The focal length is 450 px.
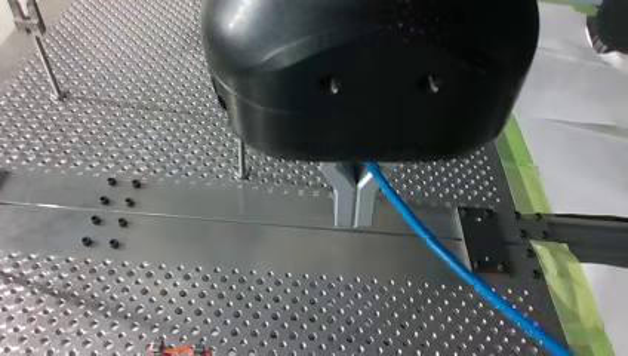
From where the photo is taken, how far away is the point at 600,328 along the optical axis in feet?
1.70

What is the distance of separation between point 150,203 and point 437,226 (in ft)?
1.19

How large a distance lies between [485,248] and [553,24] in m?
0.66

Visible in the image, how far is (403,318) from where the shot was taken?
1.620 ft

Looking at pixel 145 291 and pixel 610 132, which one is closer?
pixel 145 291

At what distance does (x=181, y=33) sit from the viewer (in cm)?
79.5

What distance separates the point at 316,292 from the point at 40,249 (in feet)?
1.01

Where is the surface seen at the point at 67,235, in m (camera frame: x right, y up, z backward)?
(-0.287, -0.049, -0.515)

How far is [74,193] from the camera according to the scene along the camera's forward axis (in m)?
0.55

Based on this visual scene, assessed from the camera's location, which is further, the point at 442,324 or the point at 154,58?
the point at 154,58

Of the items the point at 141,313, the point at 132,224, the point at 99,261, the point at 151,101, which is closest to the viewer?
the point at 141,313

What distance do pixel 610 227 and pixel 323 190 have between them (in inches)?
15.64

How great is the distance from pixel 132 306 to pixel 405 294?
29.4 cm

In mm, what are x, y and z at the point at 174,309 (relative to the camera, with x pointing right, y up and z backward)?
(-152, -123, -473)

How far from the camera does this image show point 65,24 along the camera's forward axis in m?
0.78

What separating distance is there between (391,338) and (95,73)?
0.59 m

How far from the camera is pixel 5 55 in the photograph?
2.316ft

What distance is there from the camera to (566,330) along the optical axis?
0.51m

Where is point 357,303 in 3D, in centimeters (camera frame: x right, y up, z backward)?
(4.3, -12.3, -49.9)

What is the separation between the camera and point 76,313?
457 millimetres

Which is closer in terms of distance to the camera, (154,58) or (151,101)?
(151,101)

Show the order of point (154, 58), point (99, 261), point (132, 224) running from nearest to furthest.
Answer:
1. point (99, 261)
2. point (132, 224)
3. point (154, 58)

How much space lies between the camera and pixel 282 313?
482 millimetres
